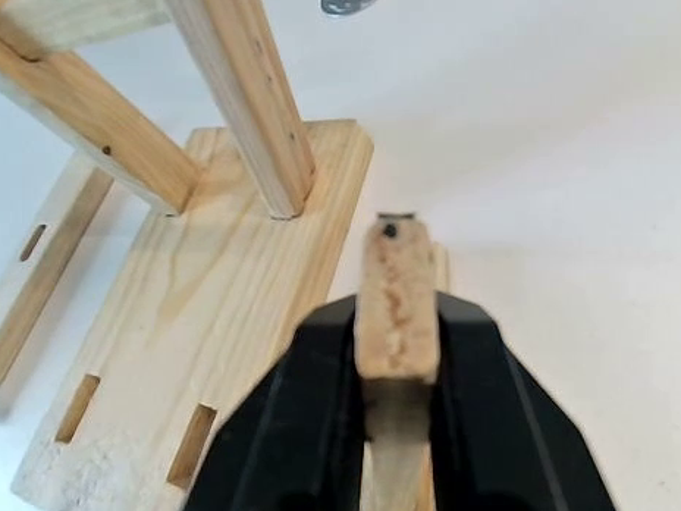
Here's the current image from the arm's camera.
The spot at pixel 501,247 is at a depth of 207 millimeters.
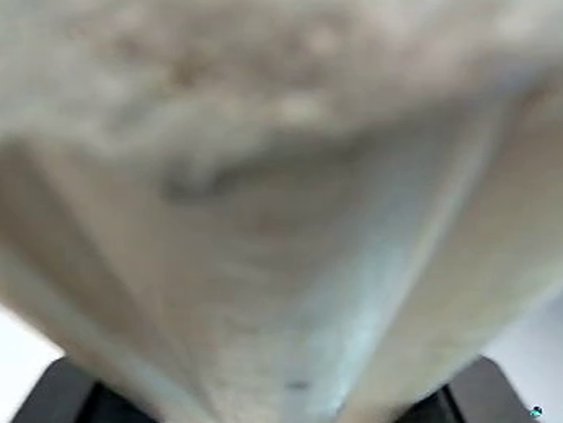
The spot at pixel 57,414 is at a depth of 60 millimeters.
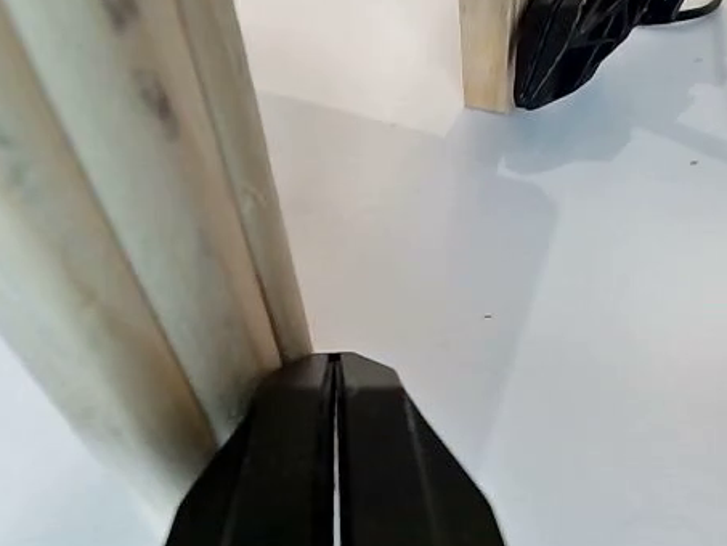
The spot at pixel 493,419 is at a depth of 122 millimeters.
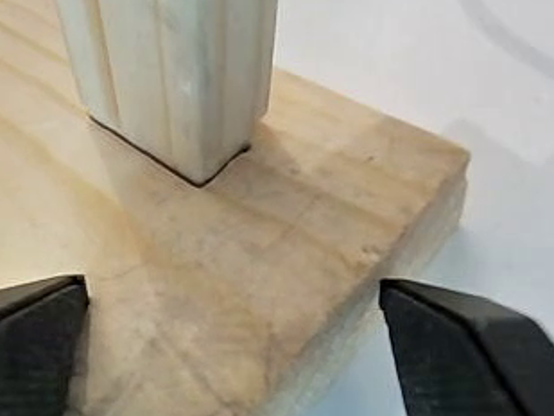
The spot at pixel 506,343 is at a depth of 69 millimeters.
